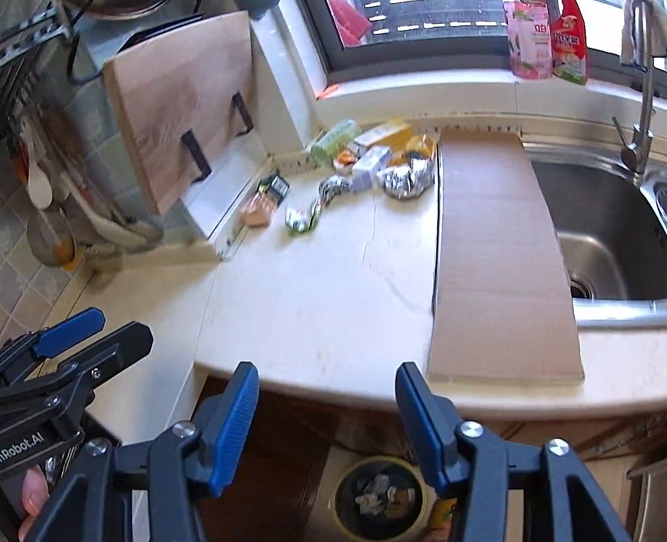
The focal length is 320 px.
What is the distance between the camera and pixel [271, 45]? No need to be exact.
Answer:
0.48 m
Is pixel [303, 243] more than 0.3 m from where the picture was taken?
Answer:
yes
Who's closer to the camera, pixel [582, 331] or pixel [105, 301]?
Answer:
pixel [582, 331]
